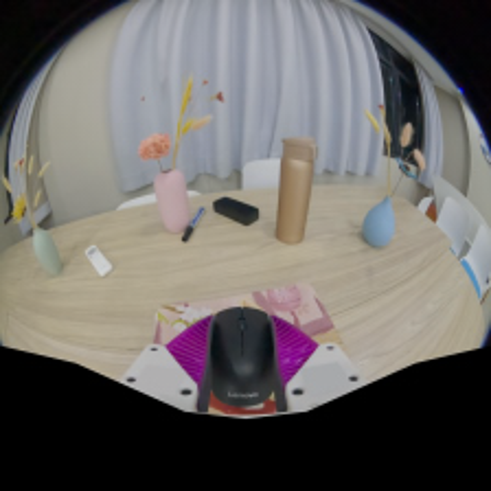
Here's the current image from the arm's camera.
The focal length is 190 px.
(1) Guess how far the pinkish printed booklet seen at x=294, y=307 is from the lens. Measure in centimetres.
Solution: 27.2cm
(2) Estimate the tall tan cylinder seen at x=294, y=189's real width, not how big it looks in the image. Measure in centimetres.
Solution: 5.7cm
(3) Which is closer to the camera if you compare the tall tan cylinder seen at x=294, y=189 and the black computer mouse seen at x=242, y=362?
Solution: The black computer mouse
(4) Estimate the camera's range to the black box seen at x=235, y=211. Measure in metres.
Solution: 0.459m
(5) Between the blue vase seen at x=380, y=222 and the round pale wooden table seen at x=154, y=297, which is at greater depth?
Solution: The blue vase
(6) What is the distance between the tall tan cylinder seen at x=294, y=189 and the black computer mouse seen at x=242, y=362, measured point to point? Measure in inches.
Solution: 11.6in
